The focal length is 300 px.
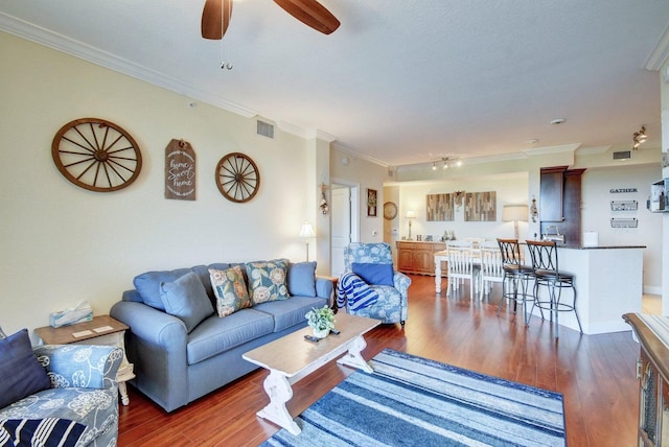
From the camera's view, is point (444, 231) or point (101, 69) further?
point (444, 231)

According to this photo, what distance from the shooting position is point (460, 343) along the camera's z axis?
10.5 ft

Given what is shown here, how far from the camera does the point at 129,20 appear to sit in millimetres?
2008

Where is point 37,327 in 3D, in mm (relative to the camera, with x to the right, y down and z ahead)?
(-2153, 753, 2141)

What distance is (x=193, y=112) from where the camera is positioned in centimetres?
309

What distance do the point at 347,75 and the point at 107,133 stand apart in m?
2.14

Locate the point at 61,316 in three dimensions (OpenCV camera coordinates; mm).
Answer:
(-1999, 684, 2162)

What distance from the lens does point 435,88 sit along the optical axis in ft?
9.80

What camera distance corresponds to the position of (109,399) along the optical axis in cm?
143

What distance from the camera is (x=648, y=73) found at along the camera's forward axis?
264cm

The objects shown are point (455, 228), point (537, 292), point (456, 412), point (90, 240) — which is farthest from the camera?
point (455, 228)

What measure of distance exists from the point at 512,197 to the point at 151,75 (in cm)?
703

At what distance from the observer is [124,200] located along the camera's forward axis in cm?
260

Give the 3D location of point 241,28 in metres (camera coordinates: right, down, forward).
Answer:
(-0.65, -1.37, 2.07)

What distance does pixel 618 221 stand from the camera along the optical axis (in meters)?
5.59

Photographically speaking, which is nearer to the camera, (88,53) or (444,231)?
(88,53)

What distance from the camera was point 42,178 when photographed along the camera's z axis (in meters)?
2.18

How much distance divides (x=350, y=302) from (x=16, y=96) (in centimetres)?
345

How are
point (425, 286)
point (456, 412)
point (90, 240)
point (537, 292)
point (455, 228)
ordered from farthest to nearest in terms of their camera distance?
point (455, 228) > point (425, 286) > point (537, 292) > point (90, 240) > point (456, 412)

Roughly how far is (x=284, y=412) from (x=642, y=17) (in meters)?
3.46

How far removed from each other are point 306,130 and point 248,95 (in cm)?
129

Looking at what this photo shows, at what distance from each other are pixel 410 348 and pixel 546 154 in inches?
178
